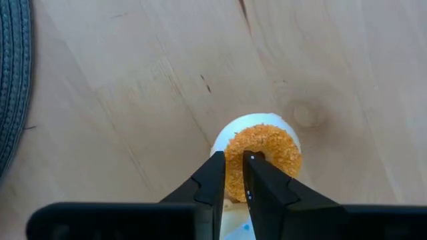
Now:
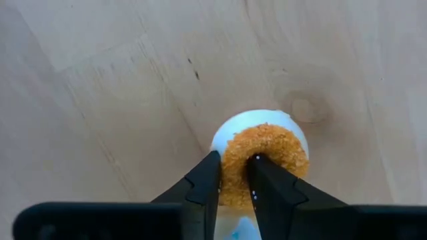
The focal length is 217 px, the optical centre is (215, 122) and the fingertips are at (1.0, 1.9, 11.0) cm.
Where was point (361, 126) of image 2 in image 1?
[358, 129]
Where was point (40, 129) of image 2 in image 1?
[77, 136]
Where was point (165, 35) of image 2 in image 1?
[182, 57]
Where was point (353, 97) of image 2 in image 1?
[349, 104]
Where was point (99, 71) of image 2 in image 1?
[127, 89]
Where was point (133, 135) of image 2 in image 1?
[154, 140]
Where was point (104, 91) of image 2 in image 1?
[131, 104]
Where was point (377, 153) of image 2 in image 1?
[375, 154]
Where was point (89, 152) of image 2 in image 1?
[116, 154]
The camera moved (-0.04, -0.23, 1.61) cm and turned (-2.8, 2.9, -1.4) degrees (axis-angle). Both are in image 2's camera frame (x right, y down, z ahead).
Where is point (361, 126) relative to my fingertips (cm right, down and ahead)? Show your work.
Match in image 1: (358, 129)
Lens distortion: small
Without the rotation = (358, 129) rotated by (2.8, -2.9, 1.4) degrees = (343, 122)
Parallax in x = 343 − 361 = -18 px
Pixels from centre = 343 − 215 = 128 px
Depth = (focal length × move right − pixels from centre × move ahead) / parallax = (217 × (-0.04) − 128 × 1.61) / (-18) = (-8.68 − 206.08) / (-18) = -214.76 / (-18) = 11.9 cm
Right of the camera = (x − centre x) × depth / focal length = (361 − 215) × 11.9 / 217 = 8.0 cm
Down from the camera = (y − centre y) × depth / focal length = (126 − 122) × 11.9 / 217 = 0.2 cm
From the fingertips = (right, down, depth) − fingertips = (8.0, 0.2, 11.9) − (1.0, 1.9, 11.0) = (7.0, -1.7, 0.9) cm
If I closed now, would that point be between the fingertips? no
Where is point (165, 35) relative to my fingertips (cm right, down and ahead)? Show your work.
Match in image 1: (182, 57)
Lens distortion: small
Without the rotation = (182, 57) rotated by (2.8, -2.9, 1.4) degrees = (172, 44)
Parallax in y = 44 − 35 = 9 px, too small to triangulate
Estimated depth ≈ 9.9 cm
Right of the camera = (x − centre x) × depth / focal length = (165 − 215) × 9.9 / 217 = -2.3 cm
Down from the camera = (y − centre y) × depth / focal length = (35 − 122) × 9.9 / 217 = -4.0 cm
From the fingertips = (right, down, depth) − fingertips = (-2.3, -4.0, 9.9) − (1.0, 1.9, 11.0) = (-3.3, -5.9, -1.1) cm
If I closed now, would that point be between the fingertips? no
